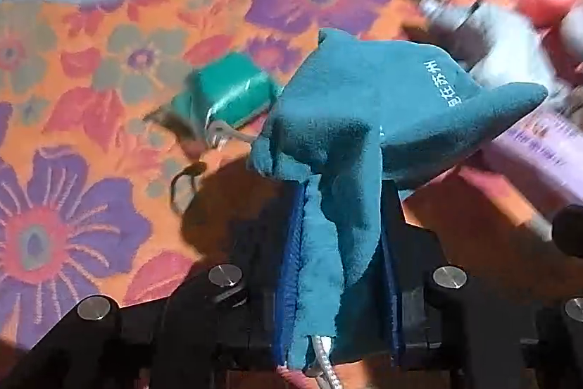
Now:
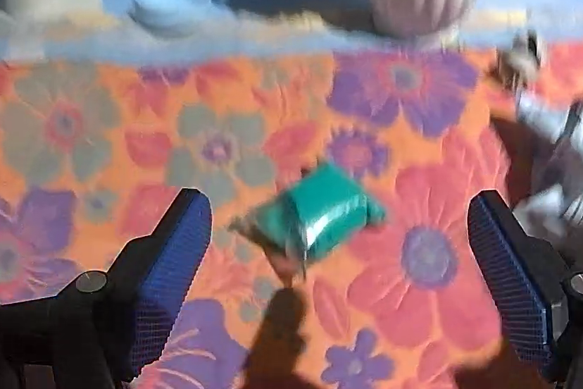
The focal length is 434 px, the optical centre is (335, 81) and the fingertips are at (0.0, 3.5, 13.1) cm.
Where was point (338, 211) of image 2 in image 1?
[240, 88]
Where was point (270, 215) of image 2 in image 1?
[178, 99]
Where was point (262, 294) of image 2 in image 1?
[169, 173]
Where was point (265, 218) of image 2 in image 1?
[174, 103]
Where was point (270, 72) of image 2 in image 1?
out of view
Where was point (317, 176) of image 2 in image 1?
[222, 62]
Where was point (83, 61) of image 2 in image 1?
[28, 0]
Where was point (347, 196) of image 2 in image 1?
[249, 76]
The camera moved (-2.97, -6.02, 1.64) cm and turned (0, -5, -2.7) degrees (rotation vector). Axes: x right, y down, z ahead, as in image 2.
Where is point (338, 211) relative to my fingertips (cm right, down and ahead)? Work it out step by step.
Match in image 1: (240, 88)
Lens distortion: small
With the camera's turn undone = (240, 88) rotated by (0, 5, 2.7) degrees = (279, 84)
Shift in y = 84 − 211 = -127 px
Pixels from centre = 84 − 81 = 3 px
Depth = (focal length × move down − pixels from centre × move ahead) ÷ shift = (434 × (-6.02) − 3 × 1.64) ÷ (-127) = (-2612.68 − 4.92) ÷ (-127) = -2617.6 ÷ (-127) = 20.6 cm
Right of the camera ≈ 0.1 cm
Down from the camera ≈ 6.4 cm
From the fingertips = (right, down, depth) − fingertips = (0.1, 6.4, 20.6) − (0.0, 3.5, 13.1) = (0.1, 2.9, 7.5) cm
Between the fingers? no
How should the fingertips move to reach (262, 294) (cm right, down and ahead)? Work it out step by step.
Match in image 1: (169, 173)
Lens distortion: too large to triangulate
Depth by eye ≈ 18.6 cm
Right of the camera ≈ -3.5 cm
Down from the camera ≈ 10.1 cm
From the fingertips = (right, down, depth) − fingertips = (-3.5, 10.1, 18.6) − (0.0, 3.5, 13.1) = (-3.5, 6.6, 5.5) cm
Between the fingers? no
